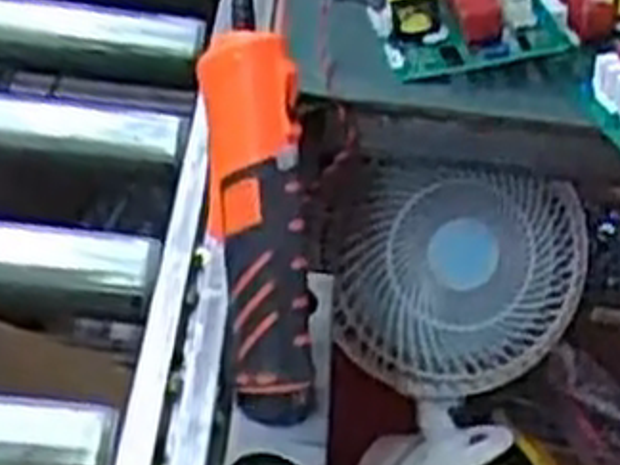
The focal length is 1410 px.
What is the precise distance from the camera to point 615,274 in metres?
1.363

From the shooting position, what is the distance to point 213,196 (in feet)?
2.326

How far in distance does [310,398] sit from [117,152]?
266 mm

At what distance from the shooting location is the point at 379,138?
0.905 m

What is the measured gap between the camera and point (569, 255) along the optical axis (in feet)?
3.402

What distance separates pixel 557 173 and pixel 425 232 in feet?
0.384

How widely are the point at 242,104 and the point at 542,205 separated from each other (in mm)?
352

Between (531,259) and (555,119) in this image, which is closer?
(555,119)

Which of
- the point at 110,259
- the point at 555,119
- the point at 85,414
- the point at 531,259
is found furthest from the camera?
the point at 531,259

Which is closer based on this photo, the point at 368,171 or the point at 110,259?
the point at 110,259

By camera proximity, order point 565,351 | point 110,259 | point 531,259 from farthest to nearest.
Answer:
1. point 565,351
2. point 531,259
3. point 110,259

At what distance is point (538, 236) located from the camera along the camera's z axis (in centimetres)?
99.8

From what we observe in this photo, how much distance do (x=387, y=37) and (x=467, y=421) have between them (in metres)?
0.359

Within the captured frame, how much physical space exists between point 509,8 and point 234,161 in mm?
296

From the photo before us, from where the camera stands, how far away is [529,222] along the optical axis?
0.983 meters

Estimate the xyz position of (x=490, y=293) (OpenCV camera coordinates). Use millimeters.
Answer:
(132, 45, 1018)

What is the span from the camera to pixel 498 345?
1048mm

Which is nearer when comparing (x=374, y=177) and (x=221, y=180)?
(x=221, y=180)

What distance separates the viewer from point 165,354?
0.702 m

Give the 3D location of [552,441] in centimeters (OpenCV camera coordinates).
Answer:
(19.8, 17.1, 114.1)

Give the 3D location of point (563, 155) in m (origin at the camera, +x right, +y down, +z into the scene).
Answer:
(0.162, -0.049, 0.892)

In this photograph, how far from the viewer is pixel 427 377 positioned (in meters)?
1.068

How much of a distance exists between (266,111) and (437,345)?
404 mm
